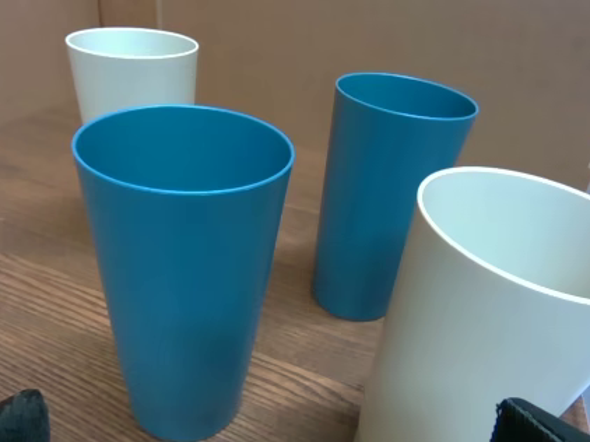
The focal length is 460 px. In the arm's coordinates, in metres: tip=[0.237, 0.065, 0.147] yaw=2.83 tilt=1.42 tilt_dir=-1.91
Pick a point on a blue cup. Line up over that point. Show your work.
Blue cup: pixel (185, 165)
Going straight down, the gripper lands: below the picture
Offset right in the picture ≈ -0.044 m
Offset up in the picture ≈ 0.161 m
Picture right, in the arm's axes = (cos(yaw), sin(yaw)) = (cos(2.83), sin(2.83)) = (-0.952, 0.307)
Picture up, in the arm's axes = (-sin(yaw), cos(yaw)) = (-0.307, -0.952)
Move = offset right · picture right + offset up · picture up = -0.044 · (-0.952, 0.307) + 0.161 · (-0.307, -0.952) = (-0.008, -0.167) m
New position = tip + move = (0.237, 0.065) + (-0.008, -0.167) = (0.229, -0.102) m
Distance to move = √((-0.008)² + (-0.167)²) = 0.167 m
Lined up to begin with (within 0.02 m)? 0.167 ≥ 0.02, so no
